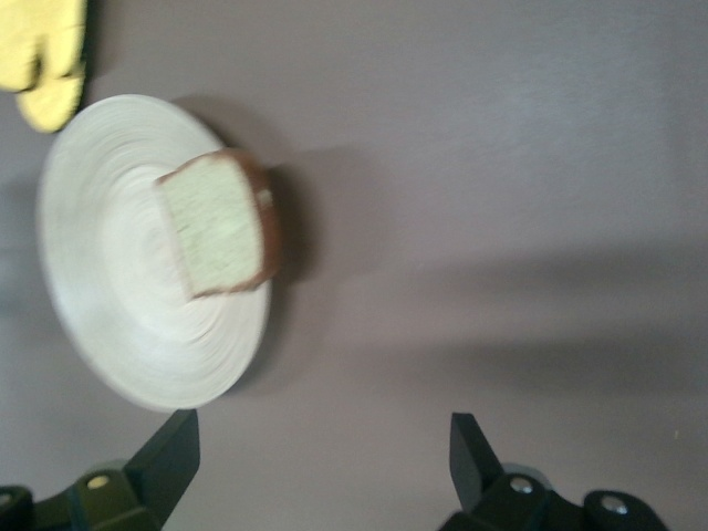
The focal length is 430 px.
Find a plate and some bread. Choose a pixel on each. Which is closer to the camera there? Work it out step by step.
Plate: at (170, 351), depth: about 45.5 cm
Bread: at (217, 196), depth: about 34.7 cm
Depths: 34.7 < 45.5
Answer: bread
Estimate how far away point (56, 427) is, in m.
0.61
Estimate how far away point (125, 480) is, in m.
0.11
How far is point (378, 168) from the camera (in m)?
0.33
